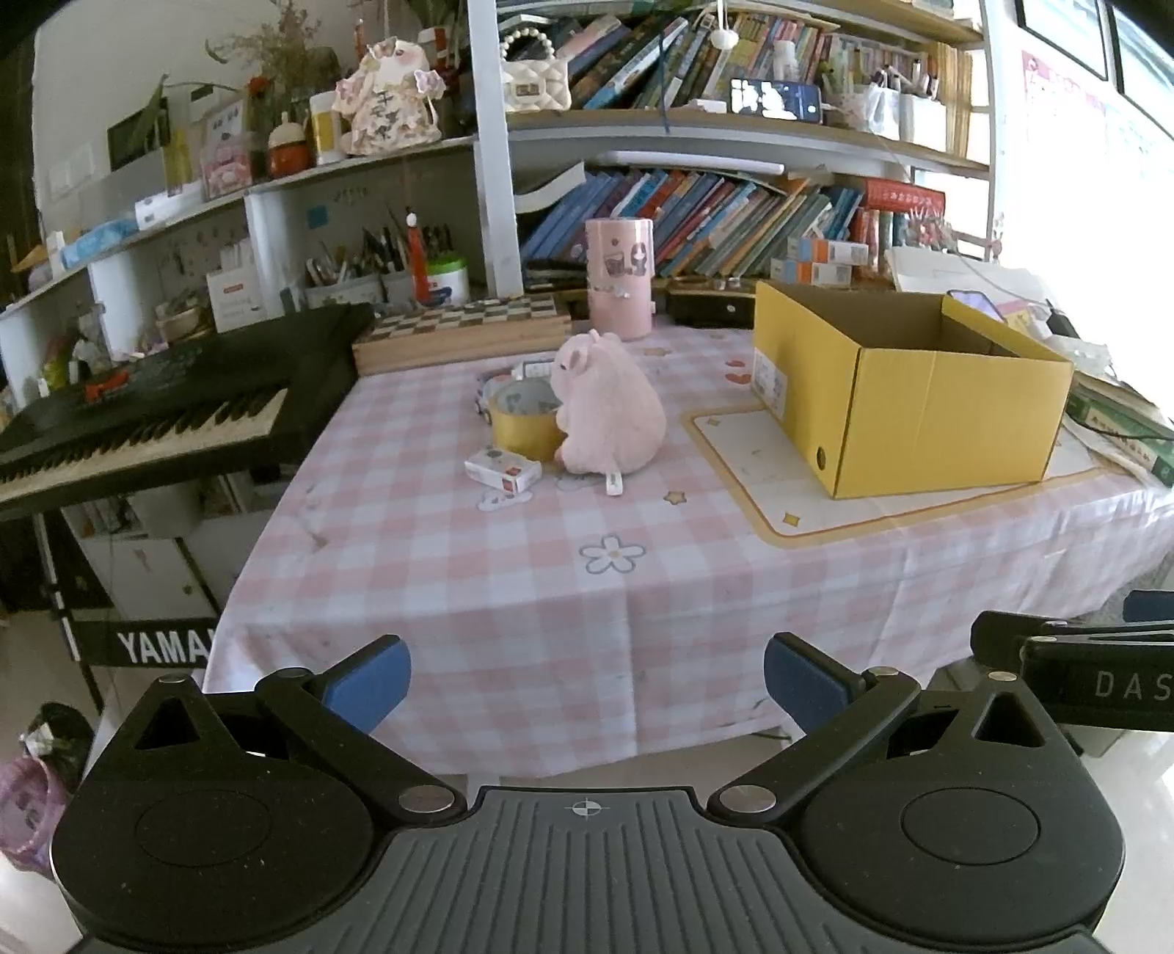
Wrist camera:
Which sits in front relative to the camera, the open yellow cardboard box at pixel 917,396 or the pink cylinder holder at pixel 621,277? It's the open yellow cardboard box.
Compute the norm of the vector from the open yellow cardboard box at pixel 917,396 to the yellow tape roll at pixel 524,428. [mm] 296 millimeters or so.
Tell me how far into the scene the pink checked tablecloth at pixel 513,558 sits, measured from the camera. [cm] Around 34 centimeters.
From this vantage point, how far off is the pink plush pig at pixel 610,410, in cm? Roughly 39 centimeters.
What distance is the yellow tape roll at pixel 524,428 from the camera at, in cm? Approximately 43 centimeters.
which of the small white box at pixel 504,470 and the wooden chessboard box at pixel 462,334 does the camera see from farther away The wooden chessboard box, it's more distant.
